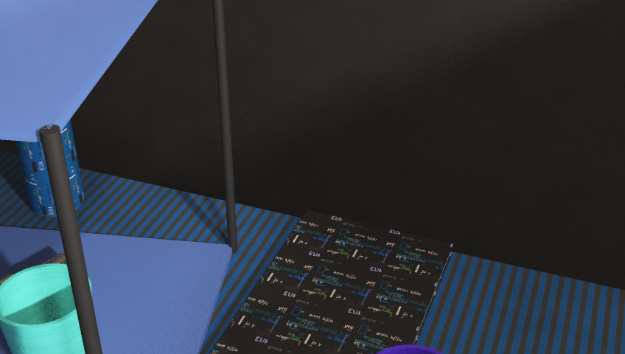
the surface at (567, 302) range from camera: 730 millimeters
the surface at (300, 328)–the surface at (4, 319) distance: 237 millimeters
closer: the surface at (612, 45) or the surface at (114, 308): the surface at (114, 308)
range to the surface at (300, 328): 686 millimeters
